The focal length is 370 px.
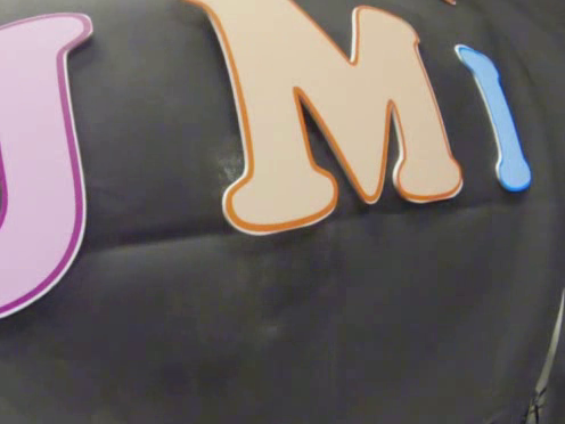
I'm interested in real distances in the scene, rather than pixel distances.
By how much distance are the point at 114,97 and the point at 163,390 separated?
0.290 meters

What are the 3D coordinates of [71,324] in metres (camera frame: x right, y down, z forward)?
(-0.163, 0.097, 0.244)

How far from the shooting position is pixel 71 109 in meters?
0.257

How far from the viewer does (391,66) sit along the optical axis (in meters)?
0.416

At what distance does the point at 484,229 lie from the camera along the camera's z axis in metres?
0.487

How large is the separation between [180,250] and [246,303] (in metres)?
0.078

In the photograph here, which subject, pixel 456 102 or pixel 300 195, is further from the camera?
pixel 456 102

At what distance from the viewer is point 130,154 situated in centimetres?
27.5

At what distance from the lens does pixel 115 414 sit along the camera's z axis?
251mm

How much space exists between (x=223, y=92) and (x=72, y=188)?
15.9cm

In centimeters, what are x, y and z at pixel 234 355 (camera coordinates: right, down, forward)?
(-3.8, 14.2, 30.1)

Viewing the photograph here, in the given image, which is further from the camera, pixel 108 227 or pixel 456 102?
pixel 456 102

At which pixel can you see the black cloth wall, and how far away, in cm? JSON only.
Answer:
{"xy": [164, 324], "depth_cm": 27.6}

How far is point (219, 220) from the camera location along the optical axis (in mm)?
302

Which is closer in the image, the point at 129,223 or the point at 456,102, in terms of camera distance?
the point at 129,223

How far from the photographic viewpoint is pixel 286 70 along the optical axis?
1.111ft

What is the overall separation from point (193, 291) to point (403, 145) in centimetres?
29.2

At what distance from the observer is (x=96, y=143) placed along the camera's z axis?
10.41 inches
